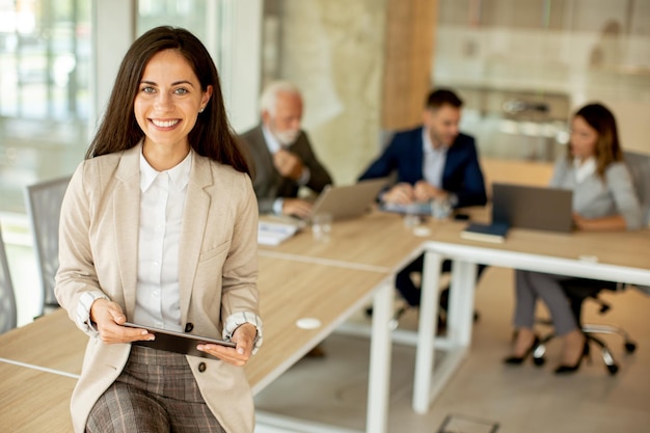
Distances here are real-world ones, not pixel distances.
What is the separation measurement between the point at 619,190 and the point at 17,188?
290 centimetres

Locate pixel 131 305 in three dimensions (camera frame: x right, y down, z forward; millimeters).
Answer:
(-433, 200, 2070)

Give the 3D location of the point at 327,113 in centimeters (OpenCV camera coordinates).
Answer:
(2, -81, 729)

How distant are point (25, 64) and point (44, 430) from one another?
267 centimetres

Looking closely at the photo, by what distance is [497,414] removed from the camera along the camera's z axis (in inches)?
163

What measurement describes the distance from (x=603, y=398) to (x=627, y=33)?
4201 millimetres

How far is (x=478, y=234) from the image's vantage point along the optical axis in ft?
13.8

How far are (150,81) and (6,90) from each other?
2446 millimetres

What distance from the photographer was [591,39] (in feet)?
25.4

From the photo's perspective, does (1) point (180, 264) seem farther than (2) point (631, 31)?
No

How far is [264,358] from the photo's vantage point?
2.59 m

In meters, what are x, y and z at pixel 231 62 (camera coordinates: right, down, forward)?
(-0.67, -1.09, 6.57)

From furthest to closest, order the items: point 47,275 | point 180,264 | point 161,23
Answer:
1. point 161,23
2. point 47,275
3. point 180,264

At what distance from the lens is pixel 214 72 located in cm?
212

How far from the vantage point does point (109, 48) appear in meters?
4.72

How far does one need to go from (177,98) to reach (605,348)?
336 cm

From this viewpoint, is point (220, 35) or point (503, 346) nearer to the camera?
point (503, 346)

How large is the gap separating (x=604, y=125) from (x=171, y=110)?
9.94 feet

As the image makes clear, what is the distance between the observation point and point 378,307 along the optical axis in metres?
3.50

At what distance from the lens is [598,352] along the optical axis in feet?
16.5

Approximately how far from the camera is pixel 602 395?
443 cm

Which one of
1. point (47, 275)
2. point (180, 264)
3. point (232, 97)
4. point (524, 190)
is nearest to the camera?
point (180, 264)

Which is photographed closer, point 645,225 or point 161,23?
point 645,225
